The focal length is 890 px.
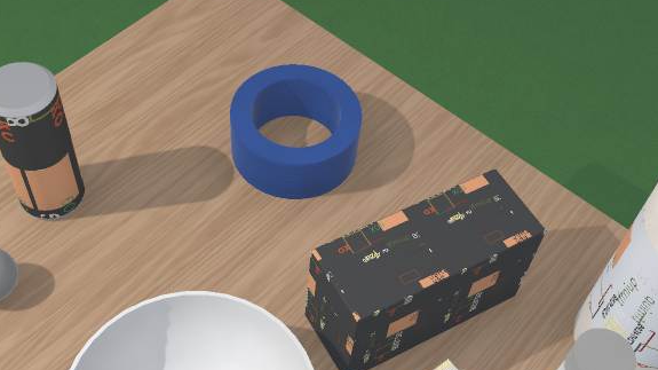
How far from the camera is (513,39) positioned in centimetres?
199.7

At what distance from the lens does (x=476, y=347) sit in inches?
26.83

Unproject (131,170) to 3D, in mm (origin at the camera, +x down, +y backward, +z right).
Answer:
(-13, -761, -170)

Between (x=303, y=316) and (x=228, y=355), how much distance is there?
0.236ft

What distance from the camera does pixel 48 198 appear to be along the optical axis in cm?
69.9

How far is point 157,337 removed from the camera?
0.64 meters

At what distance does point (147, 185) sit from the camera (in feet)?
2.47

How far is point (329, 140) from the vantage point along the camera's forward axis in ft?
2.40

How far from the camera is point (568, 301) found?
28.01 inches

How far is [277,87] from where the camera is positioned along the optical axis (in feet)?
2.54

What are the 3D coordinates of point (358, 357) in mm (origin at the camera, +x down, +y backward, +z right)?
(124, -633, 21)

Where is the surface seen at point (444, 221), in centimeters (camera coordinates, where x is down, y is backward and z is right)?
(2.6, -63.3, 8.2)

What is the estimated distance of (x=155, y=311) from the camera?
0.63 m
